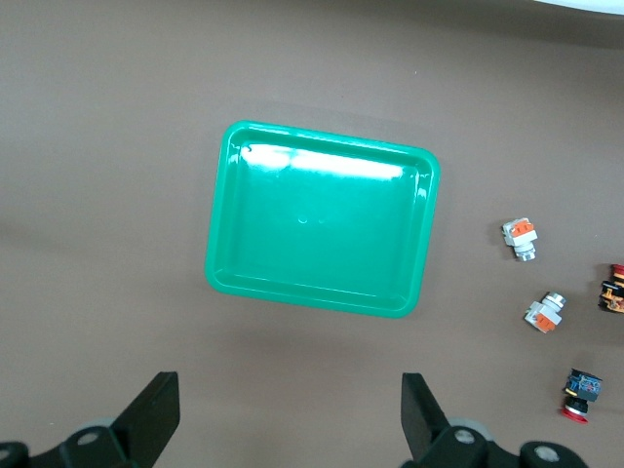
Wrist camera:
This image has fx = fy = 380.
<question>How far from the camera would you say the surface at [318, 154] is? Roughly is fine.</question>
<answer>23 inches</answer>
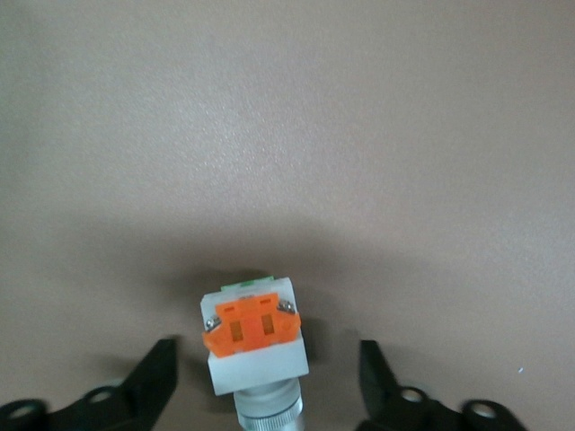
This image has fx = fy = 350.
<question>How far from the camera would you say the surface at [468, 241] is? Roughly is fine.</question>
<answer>7 inches</answer>
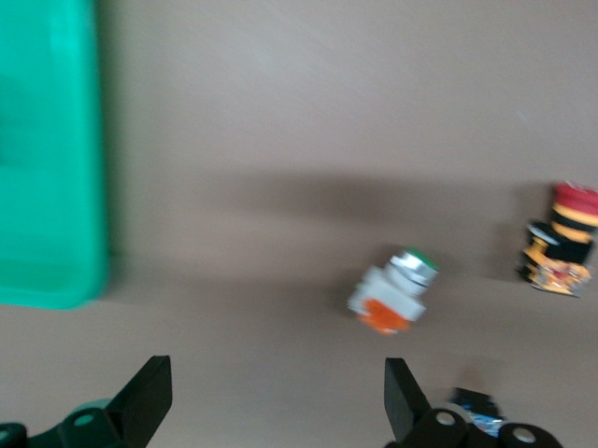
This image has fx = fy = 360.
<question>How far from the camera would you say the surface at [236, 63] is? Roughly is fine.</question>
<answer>10 inches</answer>
